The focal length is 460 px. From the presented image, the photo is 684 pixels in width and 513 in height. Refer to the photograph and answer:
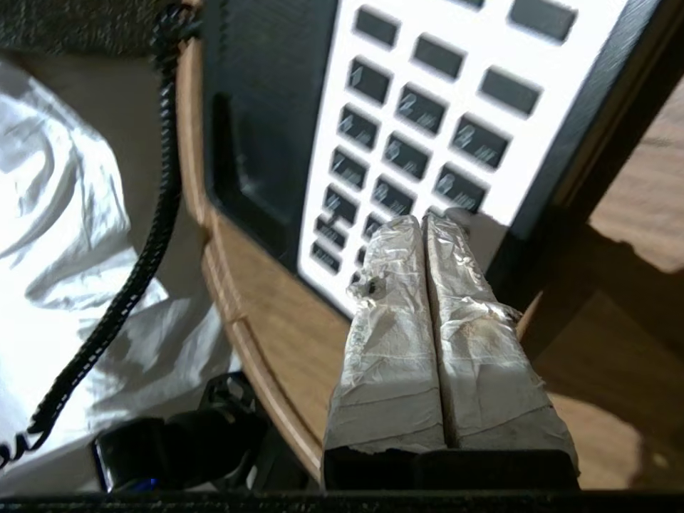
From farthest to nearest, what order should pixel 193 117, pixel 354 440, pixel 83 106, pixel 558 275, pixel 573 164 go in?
pixel 83 106, pixel 193 117, pixel 558 275, pixel 573 164, pixel 354 440

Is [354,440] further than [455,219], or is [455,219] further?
[455,219]

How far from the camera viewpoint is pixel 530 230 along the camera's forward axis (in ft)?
0.360

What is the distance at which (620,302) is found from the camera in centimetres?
13.5

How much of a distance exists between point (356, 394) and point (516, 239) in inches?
2.44

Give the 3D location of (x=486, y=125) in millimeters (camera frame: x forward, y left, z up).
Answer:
(103, -33, 30)

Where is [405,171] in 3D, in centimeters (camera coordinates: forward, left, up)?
(12.6, -1.7, 2.4)

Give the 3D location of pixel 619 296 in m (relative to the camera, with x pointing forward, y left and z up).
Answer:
(0.135, -0.085, -0.012)

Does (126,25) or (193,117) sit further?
(126,25)

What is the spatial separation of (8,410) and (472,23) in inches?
37.78

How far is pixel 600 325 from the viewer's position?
0.141 metres

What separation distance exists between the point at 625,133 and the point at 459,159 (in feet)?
0.172

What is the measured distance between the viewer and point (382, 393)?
7.4 centimetres

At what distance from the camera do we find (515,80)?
94mm

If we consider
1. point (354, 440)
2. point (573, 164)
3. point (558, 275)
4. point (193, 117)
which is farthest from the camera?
point (193, 117)

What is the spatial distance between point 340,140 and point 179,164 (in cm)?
17.4

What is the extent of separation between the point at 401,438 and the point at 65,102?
0.484 metres

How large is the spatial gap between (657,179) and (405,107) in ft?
0.241

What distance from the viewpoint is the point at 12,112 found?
1.423 ft

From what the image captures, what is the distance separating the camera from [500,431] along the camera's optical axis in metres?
0.067

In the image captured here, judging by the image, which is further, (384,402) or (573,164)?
(573,164)

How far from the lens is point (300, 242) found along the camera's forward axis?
177 millimetres

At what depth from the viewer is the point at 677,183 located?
0.117 meters
